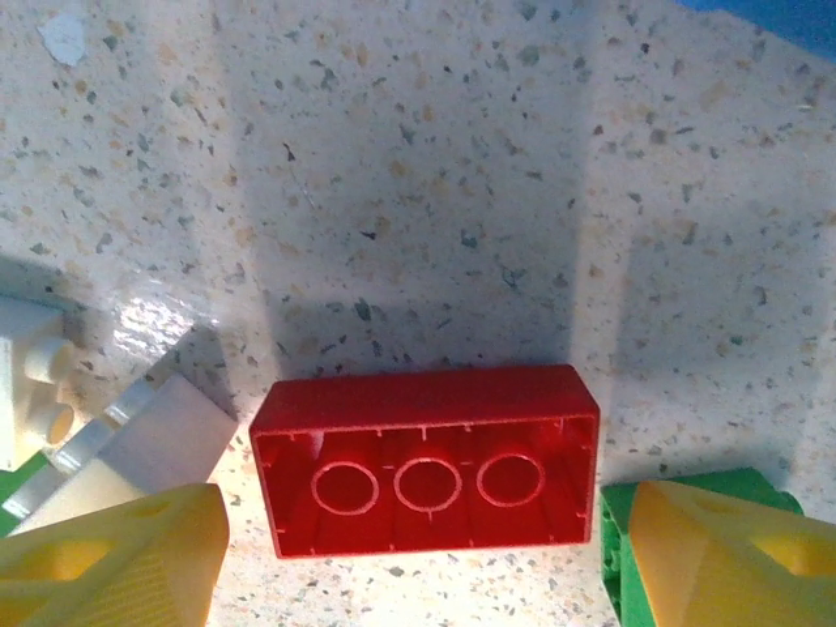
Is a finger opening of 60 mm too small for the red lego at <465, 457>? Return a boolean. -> false
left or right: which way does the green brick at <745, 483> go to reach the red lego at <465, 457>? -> left
